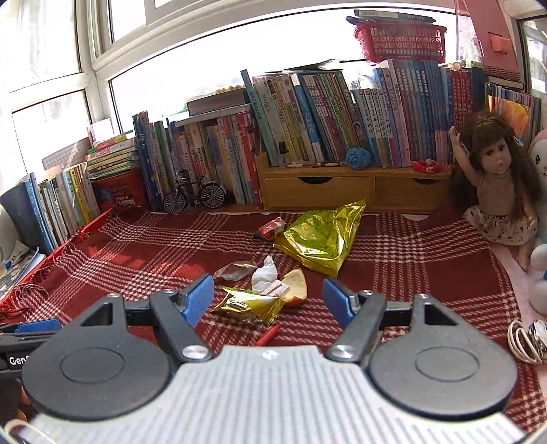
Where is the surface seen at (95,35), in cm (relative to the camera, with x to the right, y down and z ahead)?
(-74.8, -78.4, 67.9)

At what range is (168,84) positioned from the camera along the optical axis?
2.478 feet

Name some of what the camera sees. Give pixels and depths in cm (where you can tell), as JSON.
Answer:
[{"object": "model bicycle", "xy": [195, 196], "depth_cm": 67.5}, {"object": "large crumpled gold bag", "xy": [321, 239], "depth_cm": 42.1}, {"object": "red scrap", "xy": [268, 336], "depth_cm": 27.9}, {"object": "coiled white cable", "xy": [523, 342]}, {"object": "clear wrapper", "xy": [235, 269]}, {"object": "red plaid cloth", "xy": [410, 259], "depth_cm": 35.8}]

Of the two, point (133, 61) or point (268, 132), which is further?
point (133, 61)

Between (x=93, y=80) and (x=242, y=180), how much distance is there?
86.6cm

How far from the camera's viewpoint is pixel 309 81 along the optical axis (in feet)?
1.663

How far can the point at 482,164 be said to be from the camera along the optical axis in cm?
32.2

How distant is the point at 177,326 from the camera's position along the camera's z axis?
0.066 m

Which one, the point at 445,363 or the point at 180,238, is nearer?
the point at 445,363

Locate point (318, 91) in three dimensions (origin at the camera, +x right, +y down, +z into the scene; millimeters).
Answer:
(107, -281, 513)

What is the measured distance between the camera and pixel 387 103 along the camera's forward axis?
0.433 m

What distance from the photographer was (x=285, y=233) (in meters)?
0.431

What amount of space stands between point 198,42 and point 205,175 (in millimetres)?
450

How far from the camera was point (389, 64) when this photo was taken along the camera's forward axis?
1.313ft

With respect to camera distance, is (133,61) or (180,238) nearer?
(180,238)

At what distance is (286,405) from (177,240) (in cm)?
52.6

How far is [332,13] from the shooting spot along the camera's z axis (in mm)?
503

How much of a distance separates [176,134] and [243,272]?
0.429 meters
